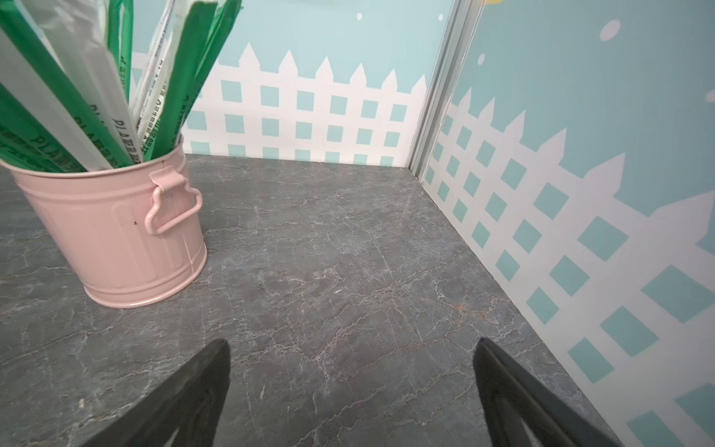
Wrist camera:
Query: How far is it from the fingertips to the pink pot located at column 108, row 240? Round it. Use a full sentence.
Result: The pink pot located at column 108, row 240 lies roughly 18cm from the fingertips.
